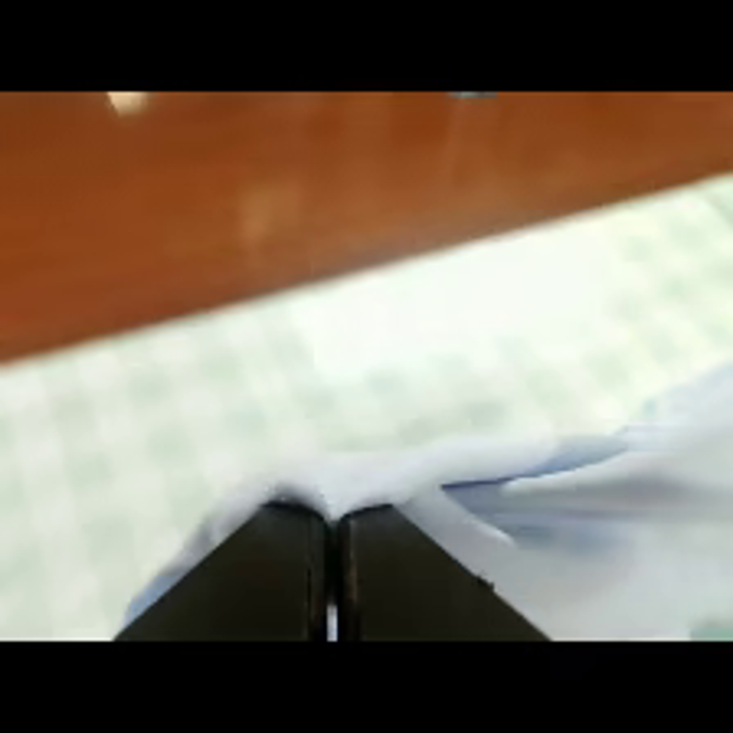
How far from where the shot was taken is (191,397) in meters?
0.796

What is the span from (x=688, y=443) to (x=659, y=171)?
18.34 inches

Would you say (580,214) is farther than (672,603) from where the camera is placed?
Yes

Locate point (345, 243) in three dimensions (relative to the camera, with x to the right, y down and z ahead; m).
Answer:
(0.004, -0.165, 0.960)

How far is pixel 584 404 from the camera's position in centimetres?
83.1

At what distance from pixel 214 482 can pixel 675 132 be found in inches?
34.42

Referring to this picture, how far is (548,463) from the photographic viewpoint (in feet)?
2.561

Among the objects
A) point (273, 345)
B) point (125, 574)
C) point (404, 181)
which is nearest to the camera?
point (125, 574)

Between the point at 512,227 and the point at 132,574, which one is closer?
the point at 132,574

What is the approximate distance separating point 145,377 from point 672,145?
32.59 inches

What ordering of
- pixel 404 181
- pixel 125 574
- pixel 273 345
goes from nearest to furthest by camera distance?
pixel 125 574 < pixel 273 345 < pixel 404 181

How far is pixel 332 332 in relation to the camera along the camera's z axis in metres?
0.868

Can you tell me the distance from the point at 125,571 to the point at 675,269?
735mm

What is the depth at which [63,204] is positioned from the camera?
968mm

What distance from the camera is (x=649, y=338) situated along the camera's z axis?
2.950 ft

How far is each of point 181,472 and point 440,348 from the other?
0.312 meters

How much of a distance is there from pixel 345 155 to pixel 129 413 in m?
0.496

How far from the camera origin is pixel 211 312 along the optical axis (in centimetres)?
87.2

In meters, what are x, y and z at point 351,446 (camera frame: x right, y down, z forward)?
(0.010, 0.067, 0.774)

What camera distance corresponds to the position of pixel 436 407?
81.3 cm

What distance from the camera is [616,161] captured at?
3.622 feet

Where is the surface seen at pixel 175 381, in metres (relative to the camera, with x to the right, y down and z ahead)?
(-0.171, 0.002, 0.809)
